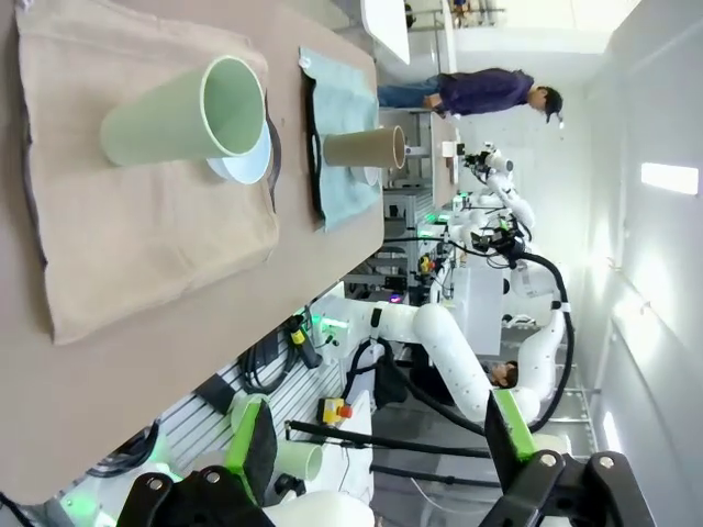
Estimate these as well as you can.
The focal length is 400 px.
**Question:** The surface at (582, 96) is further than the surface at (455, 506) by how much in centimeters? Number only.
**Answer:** 115.0

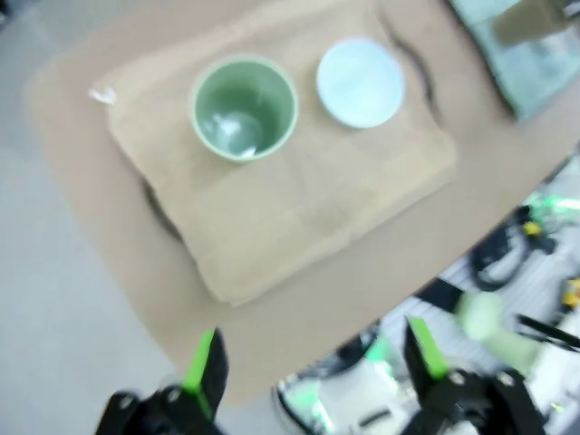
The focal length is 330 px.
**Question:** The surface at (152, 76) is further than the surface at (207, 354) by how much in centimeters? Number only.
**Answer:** 27.0

